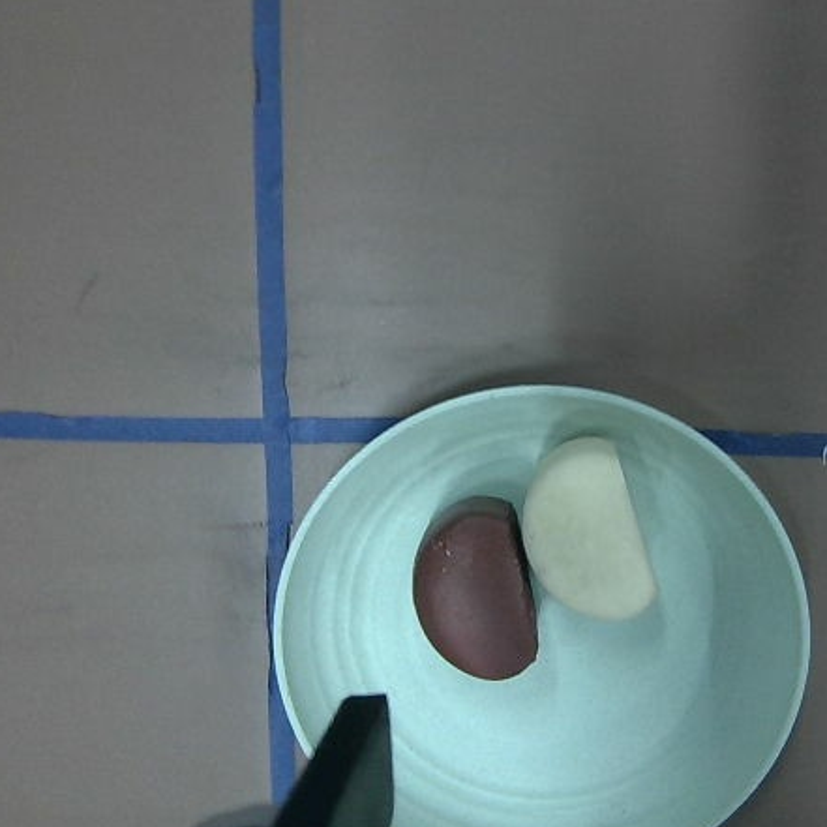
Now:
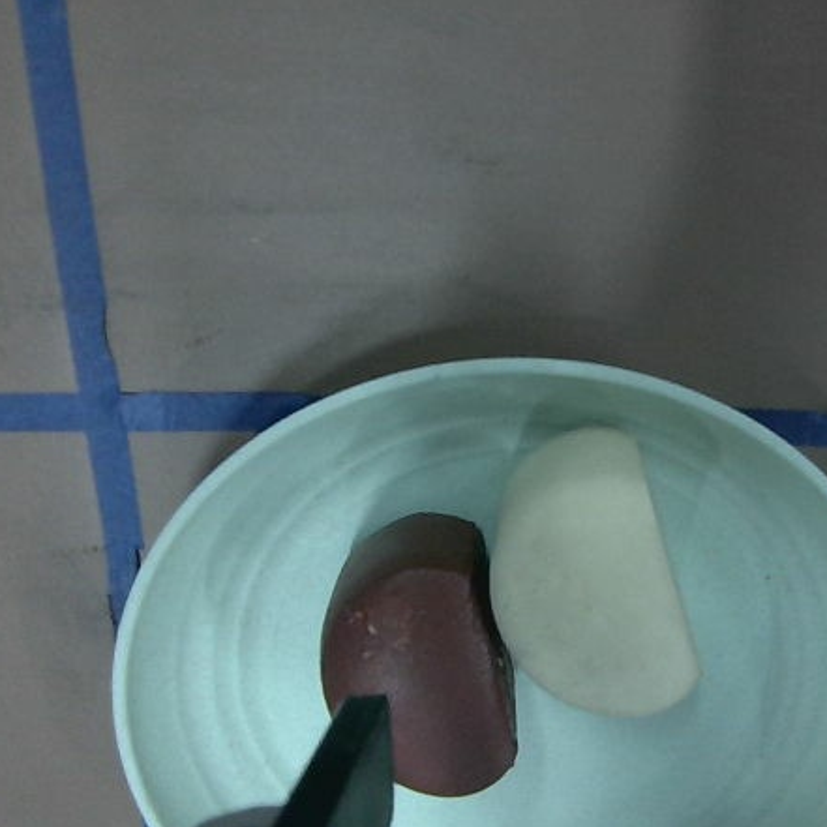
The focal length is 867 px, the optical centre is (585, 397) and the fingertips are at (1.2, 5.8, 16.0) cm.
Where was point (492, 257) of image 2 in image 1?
[526, 331]
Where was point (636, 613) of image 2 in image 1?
[614, 542]
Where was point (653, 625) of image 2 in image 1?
[625, 551]
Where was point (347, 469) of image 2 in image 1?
[431, 467]
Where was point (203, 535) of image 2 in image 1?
[338, 507]
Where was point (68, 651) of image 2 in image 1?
[233, 598]
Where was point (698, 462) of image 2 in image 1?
[657, 462]
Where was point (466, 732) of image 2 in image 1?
[504, 631]
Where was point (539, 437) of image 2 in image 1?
[553, 445]
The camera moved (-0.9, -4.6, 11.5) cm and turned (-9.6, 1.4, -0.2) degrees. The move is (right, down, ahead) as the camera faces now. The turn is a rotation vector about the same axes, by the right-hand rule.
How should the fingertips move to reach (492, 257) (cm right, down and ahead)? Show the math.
Same point in image 1: (526, 331)
Lens distortion: small
Corrected for the turn = (526, 331) rotated by (9.6, -1.4, 0.2) degrees = (503, 181)
Parallax in y = 181 - 257 = -76 px
Pixels from centre = 181 - 397 = -216 px
Depth = (focal length · move down - pixels from centre · move ahead) / parallax = (867 · (-4.6) - (-216) · 11.5) / (-76) = (-3988.2 - (-2484)) / (-76) = -1504.2 / (-76) = 19.8 cm
Right of the camera = (x - centre x) · depth / focal length = (492 - 585) · 19.8 / 867 = -2.1 cm
Down from the camera = (y - centre y) · depth / focal length = (257 - 397) · 19.8 / 867 = -3.2 cm
Offset = (right, down, depth) - fingertips = (-2.1, -3.2, 19.8) - (1.2, 5.8, 16.0) = (-3.3, -9.0, 3.8) cm
Between the fingers? no
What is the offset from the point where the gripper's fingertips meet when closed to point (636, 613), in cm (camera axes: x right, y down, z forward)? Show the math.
Same point in image 1: (614, 542)
Lens distortion: small
Corrected for the turn = (614, 542) rotated by (9.6, -1.4, 0.2) degrees = (592, 395)
Parallax in y = 395 - 613 = -218 px
Pixels from centre = 395 - 397 = -2 px
Depth = (focal length · move down - pixels from centre · move ahead) / parallax = (867 · (-4.6) - (-2) · 11.5) / (-218) = (-3988.2 - (-23)) / (-218) = -3965.2 / (-218) = 18.2 cm
Right of the camera = (x - centre x) · depth / focal length = (636 - 585) · 18.2 / 867 = 1.1 cm
Down from the camera = (y - centre y) · depth / focal length = (613 - 397) · 18.2 / 867 = 4.5 cm
Offset = (right, down, depth) - fingertips = (1.1, 4.5, 18.2) - (1.2, 5.8, 16.0) = (-0.1, -1.3, 2.2) cm
Between the fingers? no
